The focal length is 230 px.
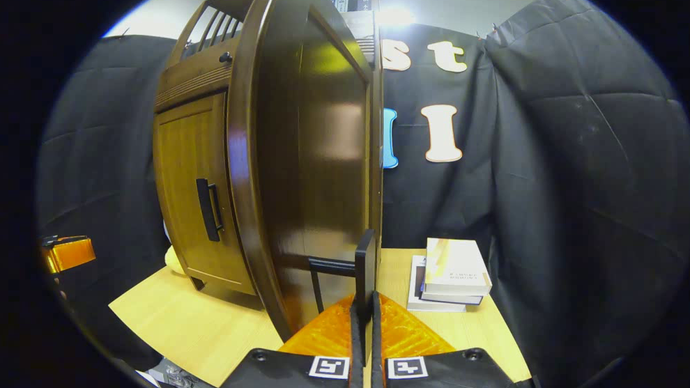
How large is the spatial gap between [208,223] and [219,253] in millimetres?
114

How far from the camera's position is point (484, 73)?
0.796 meters

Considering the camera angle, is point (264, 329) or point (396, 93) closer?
point (264, 329)

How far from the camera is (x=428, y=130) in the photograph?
0.894m

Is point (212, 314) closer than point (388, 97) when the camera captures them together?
Yes

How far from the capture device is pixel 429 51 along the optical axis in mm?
844

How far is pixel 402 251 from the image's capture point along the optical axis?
2.585ft

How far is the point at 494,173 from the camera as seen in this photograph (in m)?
0.831

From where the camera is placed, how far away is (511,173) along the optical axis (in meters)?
0.730

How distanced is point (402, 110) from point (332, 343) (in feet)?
3.255

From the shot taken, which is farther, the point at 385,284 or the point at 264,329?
the point at 385,284

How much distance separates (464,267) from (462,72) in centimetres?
98.9

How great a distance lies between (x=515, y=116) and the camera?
68.0cm

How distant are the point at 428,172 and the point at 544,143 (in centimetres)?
52.1

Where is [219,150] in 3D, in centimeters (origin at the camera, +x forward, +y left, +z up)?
(37.3, 24.0, 9.4)

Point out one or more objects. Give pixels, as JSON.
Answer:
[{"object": "black cloth wall", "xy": [560, 175]}]

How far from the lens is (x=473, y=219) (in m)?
0.899

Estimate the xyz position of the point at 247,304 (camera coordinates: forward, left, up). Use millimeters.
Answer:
(528, 289, -351)
